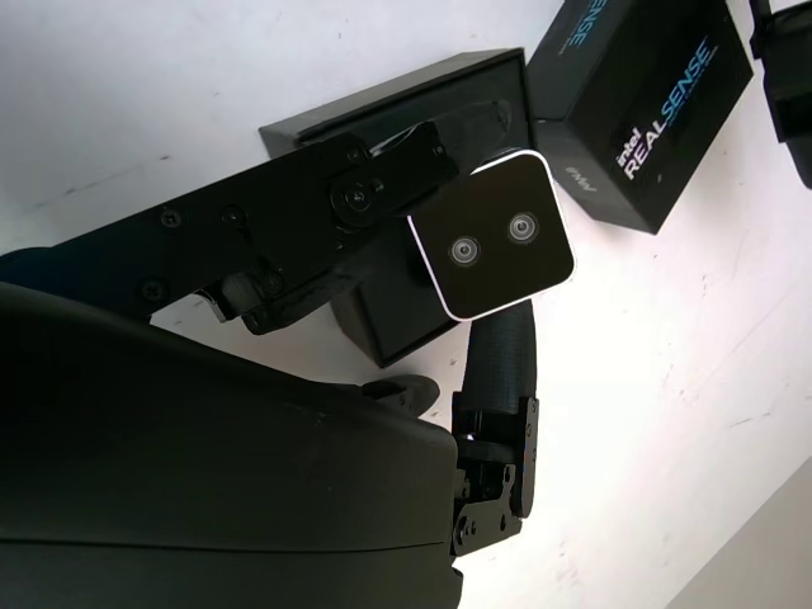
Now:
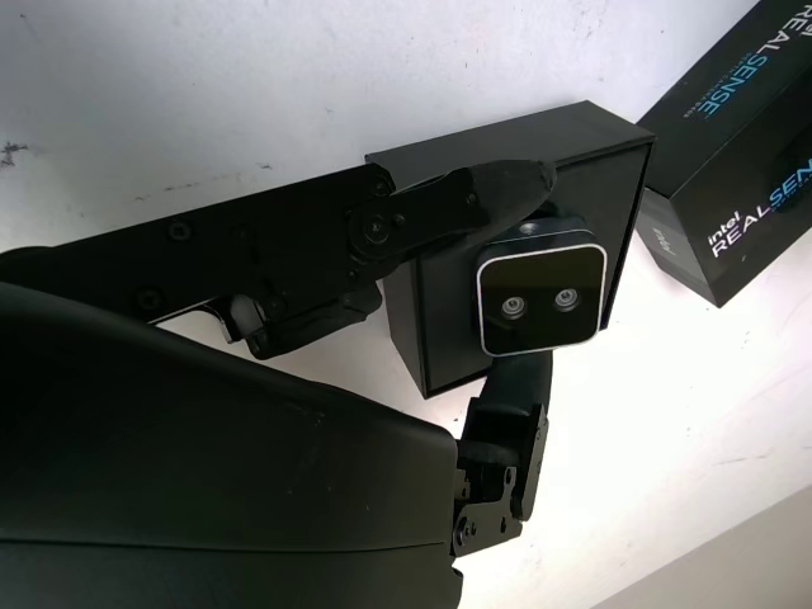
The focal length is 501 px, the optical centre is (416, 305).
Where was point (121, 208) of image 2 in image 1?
[25, 217]
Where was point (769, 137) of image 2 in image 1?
[639, 52]
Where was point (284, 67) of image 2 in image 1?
[162, 56]
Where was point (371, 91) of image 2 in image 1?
[253, 70]
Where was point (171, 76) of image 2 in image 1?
[49, 76]
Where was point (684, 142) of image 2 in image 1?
[565, 73]
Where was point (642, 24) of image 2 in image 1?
out of view
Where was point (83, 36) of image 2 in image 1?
out of view
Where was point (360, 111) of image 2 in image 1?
[247, 90]
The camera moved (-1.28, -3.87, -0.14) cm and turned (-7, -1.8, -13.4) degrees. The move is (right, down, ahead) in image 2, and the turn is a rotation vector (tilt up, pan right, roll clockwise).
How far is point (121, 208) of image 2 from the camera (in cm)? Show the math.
In image 1: (25, 217)
Lens distortion: small
With the camera's turn undone = (25, 217) rotated by (7, 1.8, 13.4) degrees = (73, 66)
Shift in y = 66 - 208 = -142 px
Pixels from centre = 66 - 305 = -239 px
Depth = (focal length * move down - pixels from centre * move ahead) / shift = (501 * (-3.87) - (-239) * (-0.14)) / (-142) = (-1938.87 - 33.46) / (-142) = -1972.33 / (-142) = 13.9 cm
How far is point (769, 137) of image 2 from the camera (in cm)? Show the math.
In image 1: (639, 52)
Lens distortion: small
With the camera's turn undone = (639, 52) rotated by (7, 1.8, 13.4) degrees = (739, 33)
Shift in y = 33 - 137 = -104 px
Pixels from centre = 33 - 305 = -272 px
Depth = (focal length * move down - pixels from centre * move ahead) / shift = (501 * (-3.87) - (-272) * (-0.14)) / (-104) = (-1938.87 - 38.08) / (-104) = -1976.95 / (-104) = 19.0 cm
